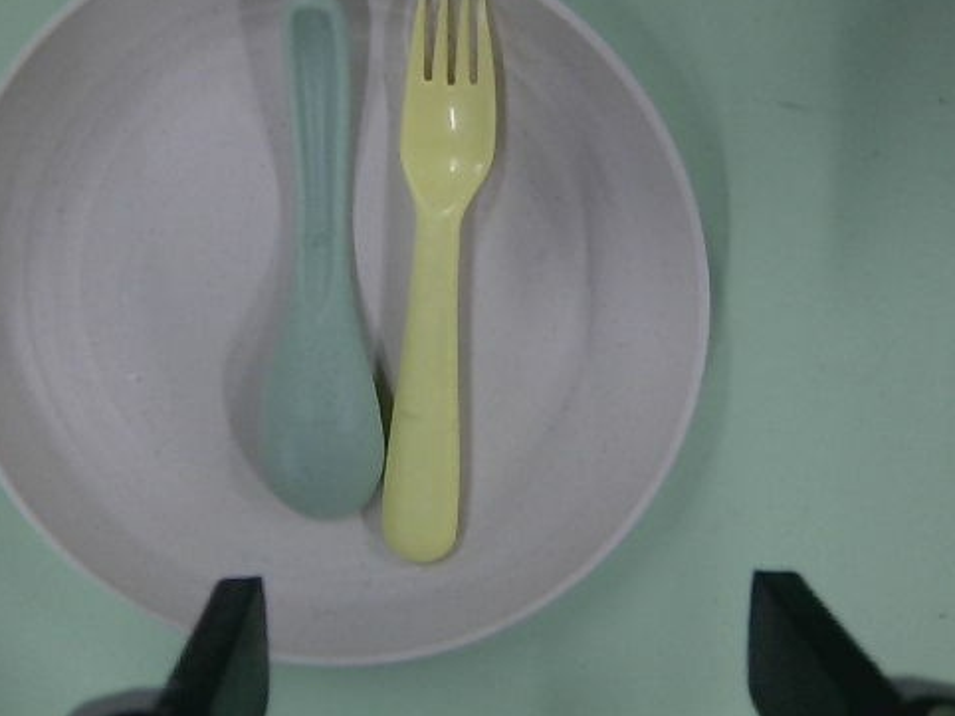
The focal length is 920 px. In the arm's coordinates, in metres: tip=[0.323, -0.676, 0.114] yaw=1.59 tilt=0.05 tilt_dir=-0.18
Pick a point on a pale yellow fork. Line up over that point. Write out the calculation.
Pale yellow fork: at (446, 112)
Spot straight below the gripper: (480, 410)
Error right in the picture ≈ -0.007 m
Error up in the picture ≈ 0.086 m
Picture right, in the arm's axes = (cos(yaw), sin(yaw)) = (cos(1.59), sin(1.59)) = (-0.019, 1.000)
Picture up, in the arm's axes = (-sin(yaw), cos(yaw)) = (-1.000, -0.019)
Move = error right * picture right + error up * picture up = -0.007 * (-0.019, 1.000) + 0.086 * (-1.000, -0.019) = (-0.086, -0.009) m
Target = tip + move = (0.323, -0.676) + (-0.086, -0.009) = (0.237, -0.685) m
Distance to move = sqrt((-0.086)^2 + (-0.009)^2) = 0.086 m
Lined up before moving (within 0.02 m)? 0.086 >= 0.02, so no
